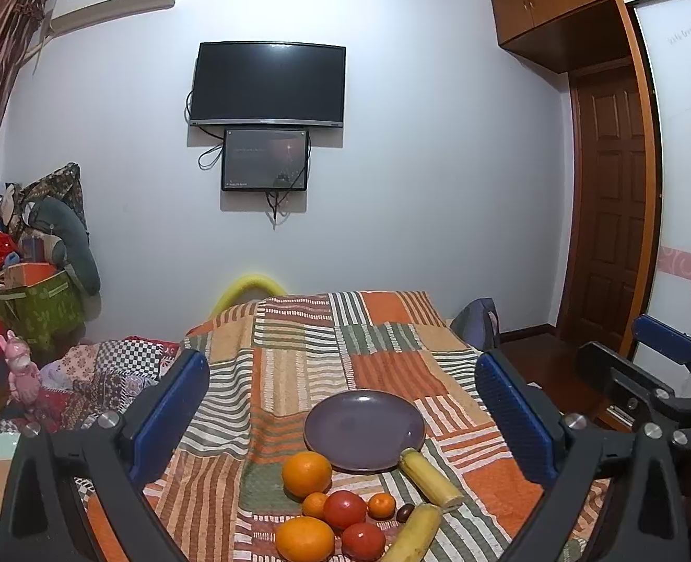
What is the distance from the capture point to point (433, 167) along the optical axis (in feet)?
5.32

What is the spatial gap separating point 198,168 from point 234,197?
0.758 ft

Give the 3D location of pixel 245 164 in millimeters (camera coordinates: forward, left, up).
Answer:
(1323, 448, 517)

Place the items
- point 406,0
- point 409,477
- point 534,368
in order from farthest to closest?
1. point 534,368
2. point 406,0
3. point 409,477

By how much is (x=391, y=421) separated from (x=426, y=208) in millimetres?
1372

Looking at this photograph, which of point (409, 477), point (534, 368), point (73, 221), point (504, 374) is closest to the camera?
point (504, 374)

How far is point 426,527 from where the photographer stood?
0.862 ft

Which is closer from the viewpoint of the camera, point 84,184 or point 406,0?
point 84,184

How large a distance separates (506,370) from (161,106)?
5.588 ft

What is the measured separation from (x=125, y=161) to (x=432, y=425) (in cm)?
165.1

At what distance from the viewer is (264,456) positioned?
42.7 centimetres

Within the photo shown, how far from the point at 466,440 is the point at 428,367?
25.4cm

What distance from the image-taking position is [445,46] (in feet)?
4.77

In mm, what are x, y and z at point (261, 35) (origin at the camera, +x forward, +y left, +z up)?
(1231, 426, 1224)

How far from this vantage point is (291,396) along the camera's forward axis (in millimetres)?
585

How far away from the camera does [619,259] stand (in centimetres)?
151.3

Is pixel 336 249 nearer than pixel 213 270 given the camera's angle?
No

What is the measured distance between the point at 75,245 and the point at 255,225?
0.95 metres

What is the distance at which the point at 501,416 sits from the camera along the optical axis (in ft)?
0.31

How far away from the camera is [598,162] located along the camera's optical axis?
5.164 feet

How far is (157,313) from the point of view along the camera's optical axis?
1.46m

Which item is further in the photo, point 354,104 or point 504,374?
point 354,104

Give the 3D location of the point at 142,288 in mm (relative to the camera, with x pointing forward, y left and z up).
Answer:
(1405, 1030, -55)
